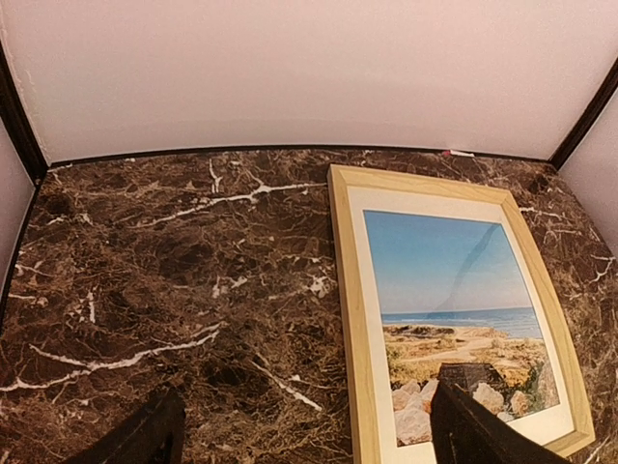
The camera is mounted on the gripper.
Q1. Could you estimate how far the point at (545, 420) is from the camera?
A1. 293 mm

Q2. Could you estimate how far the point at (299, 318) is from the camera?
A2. 354 mm

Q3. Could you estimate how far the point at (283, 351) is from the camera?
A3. 328 mm

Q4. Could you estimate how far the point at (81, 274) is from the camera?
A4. 338 mm

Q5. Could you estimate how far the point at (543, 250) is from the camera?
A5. 480 mm

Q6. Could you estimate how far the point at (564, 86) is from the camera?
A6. 526 mm

